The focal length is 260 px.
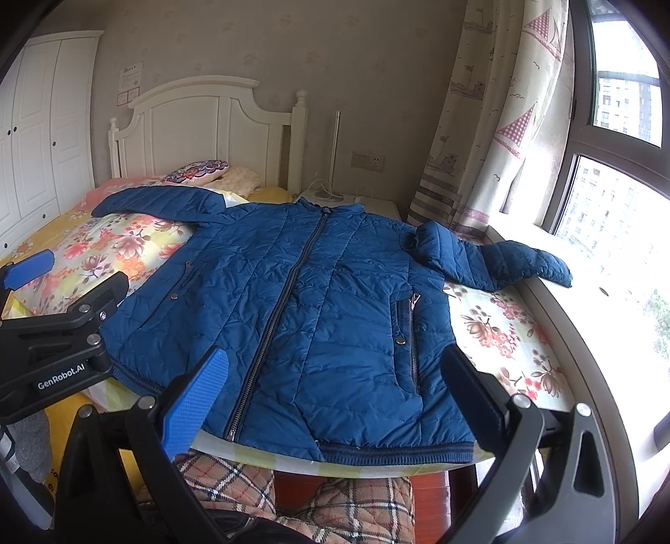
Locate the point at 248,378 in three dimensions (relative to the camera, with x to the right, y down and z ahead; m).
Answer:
(-0.089, 0.106, 0.246)

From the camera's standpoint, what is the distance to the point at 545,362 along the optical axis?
31.3 centimetres

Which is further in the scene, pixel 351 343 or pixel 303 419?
pixel 351 343

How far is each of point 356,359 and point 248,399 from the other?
0.412ft

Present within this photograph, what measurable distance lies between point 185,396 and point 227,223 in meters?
0.535

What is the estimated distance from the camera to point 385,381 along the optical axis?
262 mm

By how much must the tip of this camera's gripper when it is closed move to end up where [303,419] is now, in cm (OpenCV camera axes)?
(-2.9, 9.7, 8.5)

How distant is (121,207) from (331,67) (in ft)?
3.621

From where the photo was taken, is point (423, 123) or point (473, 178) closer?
point (473, 178)

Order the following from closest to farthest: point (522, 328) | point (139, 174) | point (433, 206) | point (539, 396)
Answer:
1. point (539, 396)
2. point (522, 328)
3. point (433, 206)
4. point (139, 174)

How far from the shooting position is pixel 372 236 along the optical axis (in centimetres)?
56.6

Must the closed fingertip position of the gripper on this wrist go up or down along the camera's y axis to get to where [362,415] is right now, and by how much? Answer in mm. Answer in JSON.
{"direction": "down", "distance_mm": 95}

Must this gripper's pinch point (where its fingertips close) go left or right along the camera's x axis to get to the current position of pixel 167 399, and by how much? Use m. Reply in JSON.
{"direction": "left", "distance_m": 0.058}

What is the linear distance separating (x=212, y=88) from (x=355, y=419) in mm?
1547

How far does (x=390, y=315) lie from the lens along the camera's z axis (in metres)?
0.359

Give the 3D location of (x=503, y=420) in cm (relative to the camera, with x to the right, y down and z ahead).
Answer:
(5.4, 4.6, 5.9)

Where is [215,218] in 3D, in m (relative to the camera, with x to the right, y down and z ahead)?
(-0.266, -0.131, 0.532)

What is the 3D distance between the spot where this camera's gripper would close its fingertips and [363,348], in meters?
0.178

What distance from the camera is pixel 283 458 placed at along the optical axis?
0.678 feet

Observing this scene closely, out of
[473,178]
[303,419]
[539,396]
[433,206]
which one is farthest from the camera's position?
[433,206]

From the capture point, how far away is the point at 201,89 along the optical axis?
100.8cm

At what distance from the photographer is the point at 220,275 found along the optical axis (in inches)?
14.65

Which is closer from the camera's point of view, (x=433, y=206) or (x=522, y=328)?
(x=522, y=328)

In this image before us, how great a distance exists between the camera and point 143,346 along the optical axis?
246mm

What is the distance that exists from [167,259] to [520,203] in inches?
43.94

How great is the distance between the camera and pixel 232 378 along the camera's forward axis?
0.241m

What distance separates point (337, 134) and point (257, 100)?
47.1cm
